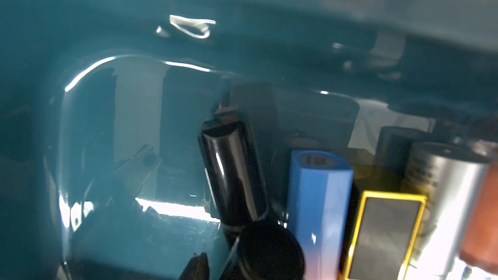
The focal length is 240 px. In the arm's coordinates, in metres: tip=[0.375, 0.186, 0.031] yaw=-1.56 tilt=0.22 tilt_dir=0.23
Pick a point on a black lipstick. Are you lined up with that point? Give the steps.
Black lipstick: at (270, 255)
Where the gripper would land: (241, 266)
Gap right in the image ≈ 0.009 m
Gap up in the image ≈ 0.023 m
Image right, in the arm's axes = (cos(yaw), sin(yaw)) = (cos(-1.56), sin(-1.56)) = (0.011, -1.000)
Image up, in the arm's axes = (-sin(yaw), cos(yaw)) = (1.000, 0.011)
Move = gap right × image right + gap up × image up = 0.009 × (0.011, -1.000) + 0.023 × (1.000, 0.011) = (0.023, -0.009) m
New position = tip + move = (0.375, 0.186) + (0.023, -0.009) = (0.398, 0.177) m
Length of the move = √(0.023² + (-0.009)²) = 0.025 m
Lined up (within 0.02 m)? 0.025 ≥ 0.02, so no
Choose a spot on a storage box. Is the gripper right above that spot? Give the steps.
Storage box: at (17, 64)
Where the gripper would land: (241, 266)
Gap right in the image ≈ -0.073 m
Gap up in the image ≈ 0.072 m
Image right, in the arm's axes = (cos(yaw), sin(yaw)) = (cos(-1.56), sin(-1.56)) = (0.011, -1.000)
Image up, in the arm's axes = (-sin(yaw), cos(yaw)) = (1.000, 0.011)
Move = gap right × image right + gap up × image up = -0.073 × (0.011, -1.000) + 0.072 × (1.000, 0.011) = (0.071, 0.074) m
New position = tip + move = (0.375, 0.186) + (0.071, 0.074) = (0.446, 0.260) m
Length of the move = √(0.071² + 0.074²) = 0.103 m
Lined up (within 0.02 m)? 0.103 ≥ 0.02, so no
